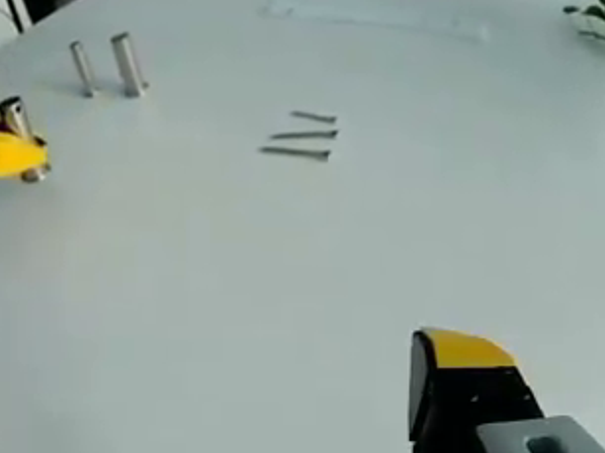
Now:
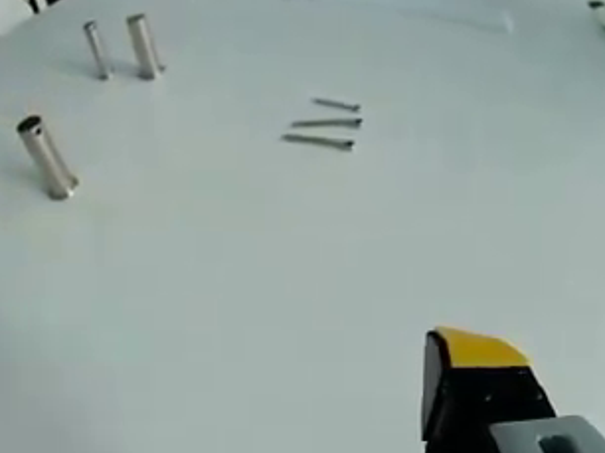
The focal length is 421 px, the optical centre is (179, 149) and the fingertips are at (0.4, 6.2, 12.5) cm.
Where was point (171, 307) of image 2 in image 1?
[159, 312]
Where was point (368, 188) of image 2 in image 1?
[347, 196]
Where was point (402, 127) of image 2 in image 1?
[380, 135]
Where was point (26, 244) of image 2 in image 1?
[18, 255]
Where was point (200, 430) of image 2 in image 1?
[191, 430]
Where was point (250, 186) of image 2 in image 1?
[232, 197]
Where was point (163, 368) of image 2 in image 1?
[153, 371]
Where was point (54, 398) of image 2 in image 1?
[52, 401]
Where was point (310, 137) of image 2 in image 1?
[288, 149]
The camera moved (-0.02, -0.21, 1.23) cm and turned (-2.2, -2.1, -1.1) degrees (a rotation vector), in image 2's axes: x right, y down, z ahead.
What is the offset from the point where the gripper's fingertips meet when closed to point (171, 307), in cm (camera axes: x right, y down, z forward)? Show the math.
Match in image 1: (159, 312)
Lens distortion: too large to triangulate
Depth ≈ 21.7 cm
Right of the camera ≈ -0.5 cm
Down from the camera ≈ 8.5 cm
Offset = (right, down, depth) − fingertips = (-0.5, 8.5, 21.7) − (0.4, 6.2, 12.5) = (-0.9, 2.3, 9.2) cm
Is that point where the fingertips would close? no
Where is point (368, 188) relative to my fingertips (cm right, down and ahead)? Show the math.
Match in image 1: (347, 196)
Lens distortion: too large to triangulate
Depth ≈ 24.7 cm
Right of the camera ≈ 12.0 cm
Down from the camera ≈ 2.5 cm
Offset = (right, down, depth) − fingertips = (12.0, 2.5, 24.7) − (0.4, 6.2, 12.5) = (11.6, -3.7, 12.2) cm
Is that point where the fingertips would close? no
